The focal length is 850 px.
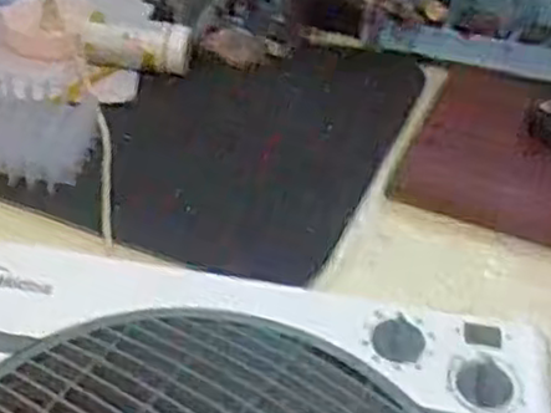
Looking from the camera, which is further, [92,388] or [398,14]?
[398,14]

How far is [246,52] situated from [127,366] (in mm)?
505

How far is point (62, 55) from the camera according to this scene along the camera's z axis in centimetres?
91.1

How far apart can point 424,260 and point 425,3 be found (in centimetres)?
35.8

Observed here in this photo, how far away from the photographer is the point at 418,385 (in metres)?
0.524

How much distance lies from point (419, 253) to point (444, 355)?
0.166 metres

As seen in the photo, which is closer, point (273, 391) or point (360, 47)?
point (273, 391)

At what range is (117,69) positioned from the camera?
2.861 feet

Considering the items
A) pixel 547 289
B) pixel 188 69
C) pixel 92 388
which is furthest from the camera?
pixel 188 69

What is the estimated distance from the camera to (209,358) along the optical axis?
503 mm

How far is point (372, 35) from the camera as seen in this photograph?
0.950 meters

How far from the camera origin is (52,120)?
2.466 ft

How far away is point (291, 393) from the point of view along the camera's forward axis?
0.490 m

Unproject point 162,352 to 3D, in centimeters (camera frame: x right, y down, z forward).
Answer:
(-6.8, 8.8, 50.5)

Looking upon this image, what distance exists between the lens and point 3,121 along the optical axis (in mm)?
736

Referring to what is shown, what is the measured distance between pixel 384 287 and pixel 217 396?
221mm

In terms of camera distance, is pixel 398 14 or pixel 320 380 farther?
pixel 398 14

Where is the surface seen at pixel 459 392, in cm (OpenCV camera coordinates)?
(10.8, 11.0, 52.3)

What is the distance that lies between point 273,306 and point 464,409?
129 mm

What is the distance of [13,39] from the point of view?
91.1cm

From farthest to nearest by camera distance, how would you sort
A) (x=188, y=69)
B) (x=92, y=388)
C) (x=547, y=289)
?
1. (x=188, y=69)
2. (x=547, y=289)
3. (x=92, y=388)

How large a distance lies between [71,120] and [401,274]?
12.50 inches

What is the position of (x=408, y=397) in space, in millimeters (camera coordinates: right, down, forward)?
(77, 113, 516)
